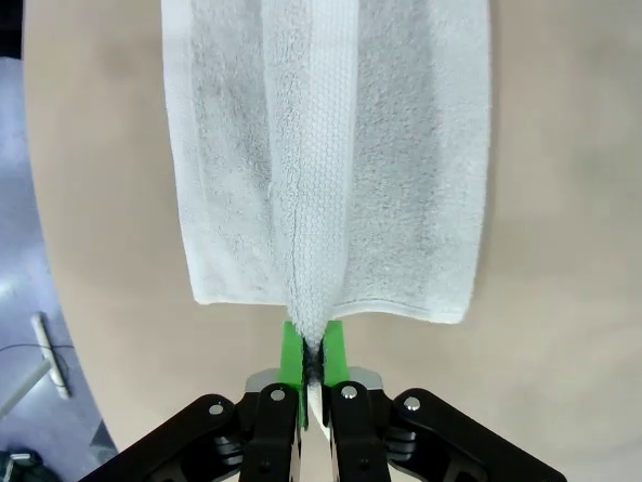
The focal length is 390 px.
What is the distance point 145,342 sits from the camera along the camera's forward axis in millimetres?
262

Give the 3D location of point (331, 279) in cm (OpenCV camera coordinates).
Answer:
(0.4, 1.4, 14.3)

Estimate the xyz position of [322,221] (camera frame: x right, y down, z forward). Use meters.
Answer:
(0.000, -0.007, 0.140)

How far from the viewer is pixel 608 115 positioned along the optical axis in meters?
0.17

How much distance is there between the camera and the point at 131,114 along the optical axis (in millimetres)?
204

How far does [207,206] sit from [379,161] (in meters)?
0.10

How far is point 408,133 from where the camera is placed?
19.0 cm

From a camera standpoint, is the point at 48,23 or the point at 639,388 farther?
the point at 639,388

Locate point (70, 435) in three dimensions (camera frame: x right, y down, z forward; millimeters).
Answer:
(-1469, 1152, 1784)

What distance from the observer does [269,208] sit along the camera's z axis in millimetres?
214

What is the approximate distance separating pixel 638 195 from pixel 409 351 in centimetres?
17.8

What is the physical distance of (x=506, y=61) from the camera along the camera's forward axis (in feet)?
0.56

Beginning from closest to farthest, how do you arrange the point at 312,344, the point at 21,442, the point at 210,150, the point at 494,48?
1. the point at 312,344
2. the point at 494,48
3. the point at 210,150
4. the point at 21,442

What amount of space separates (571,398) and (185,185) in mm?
309

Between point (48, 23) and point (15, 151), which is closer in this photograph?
point (48, 23)

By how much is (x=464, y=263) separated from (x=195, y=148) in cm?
16.3

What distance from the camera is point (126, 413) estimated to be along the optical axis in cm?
29.7

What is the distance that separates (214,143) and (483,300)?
0.18 m

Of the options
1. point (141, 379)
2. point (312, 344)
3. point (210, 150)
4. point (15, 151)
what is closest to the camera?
point (312, 344)

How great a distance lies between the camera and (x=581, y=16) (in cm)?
15.5

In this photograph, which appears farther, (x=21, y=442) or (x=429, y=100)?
(x=21, y=442)

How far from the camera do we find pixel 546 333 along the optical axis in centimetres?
22.3

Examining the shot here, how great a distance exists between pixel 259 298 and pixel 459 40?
0.18 meters
